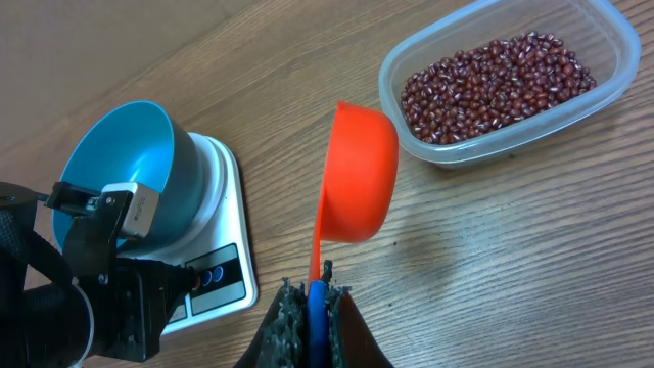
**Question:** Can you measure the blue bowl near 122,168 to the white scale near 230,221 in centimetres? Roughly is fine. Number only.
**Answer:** 16

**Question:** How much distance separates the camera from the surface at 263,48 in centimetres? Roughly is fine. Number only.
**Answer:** 46

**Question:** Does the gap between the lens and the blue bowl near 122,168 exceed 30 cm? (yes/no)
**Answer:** Yes

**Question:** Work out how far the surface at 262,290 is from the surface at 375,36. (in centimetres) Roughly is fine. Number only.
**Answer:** 31

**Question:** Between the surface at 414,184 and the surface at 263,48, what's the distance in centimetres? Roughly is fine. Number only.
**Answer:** 29

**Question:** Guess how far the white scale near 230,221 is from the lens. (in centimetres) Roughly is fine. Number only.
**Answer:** 35

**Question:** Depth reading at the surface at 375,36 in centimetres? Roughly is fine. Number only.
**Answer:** 39

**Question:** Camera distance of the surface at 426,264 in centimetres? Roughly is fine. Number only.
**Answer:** 28

